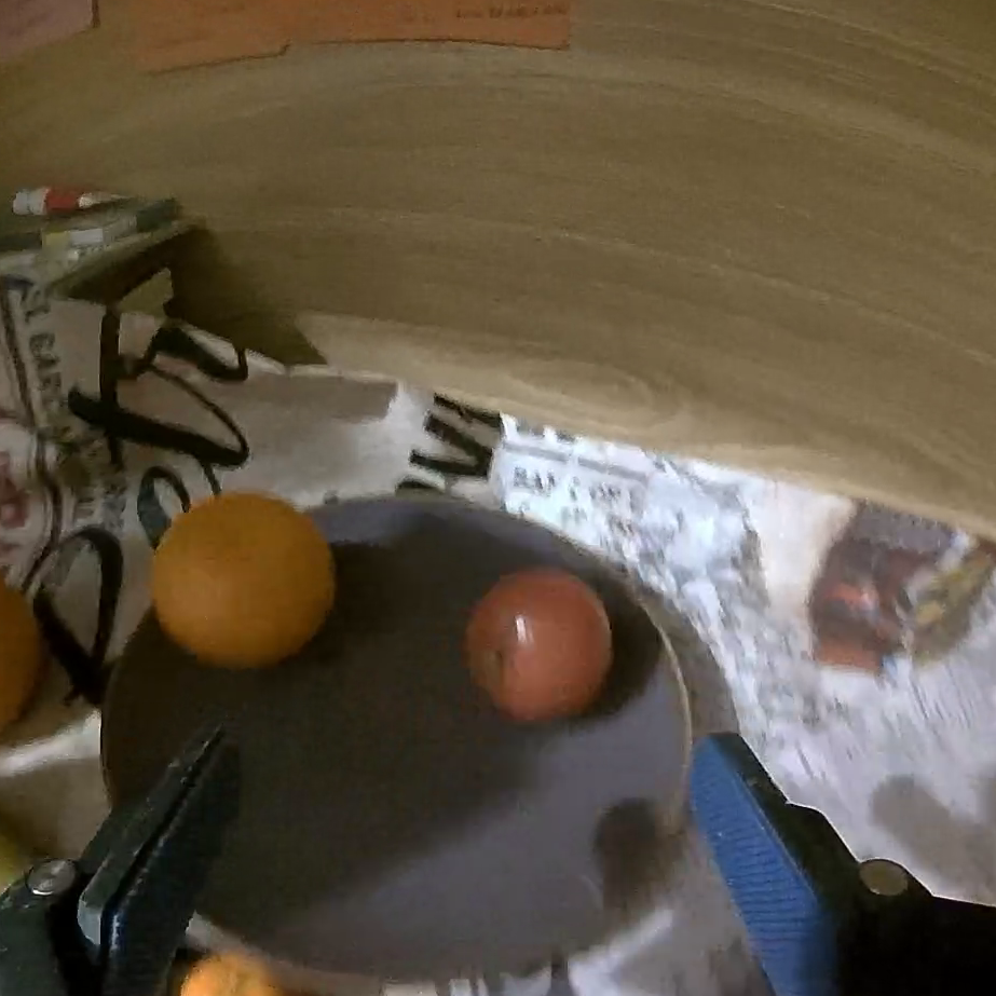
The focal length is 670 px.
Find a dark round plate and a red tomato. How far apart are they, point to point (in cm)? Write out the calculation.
Dark round plate: pixel (413, 833), depth ~ 19.2 cm
Red tomato: pixel (539, 647), depth ~ 19.9 cm
Offset across the image ~ 6.8 cm
Depth offset = 19.9 - 19.2 = 0.7 cm
Distance = sqrt(offset across the image**2 + depth offset**2) = sqrt(6.8**2 + 0.7**2) = 6.8 cm
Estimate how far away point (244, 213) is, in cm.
27.8
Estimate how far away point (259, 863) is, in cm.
17.8
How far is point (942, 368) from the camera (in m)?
0.213
